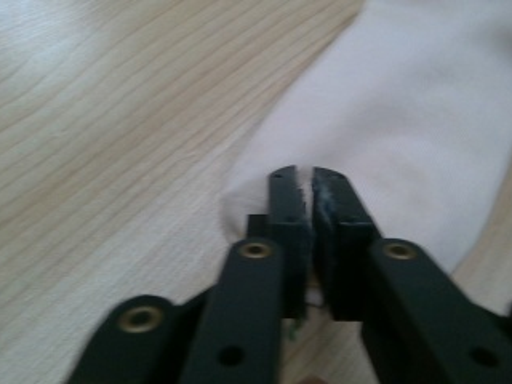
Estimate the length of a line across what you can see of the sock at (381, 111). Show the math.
Actual size ≈ 8.1 cm
Opposite edges: (307, 70), (501, 179)
Apparent size = √((501 − 307)² + (179 − 70)²) = 223 px
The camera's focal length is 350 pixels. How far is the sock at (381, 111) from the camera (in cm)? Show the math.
Distance = focal length × actual size ÷ apparent size = 350 × 8.1 ÷ 223 = 12.7 cm
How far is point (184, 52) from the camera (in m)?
0.139
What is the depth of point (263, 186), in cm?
10.2
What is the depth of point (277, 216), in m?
0.078
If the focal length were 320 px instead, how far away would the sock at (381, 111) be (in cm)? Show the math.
Distance = focal length × actual size ÷ apparent size = 320 × 8.1 ÷ 223 = 11.6 cm
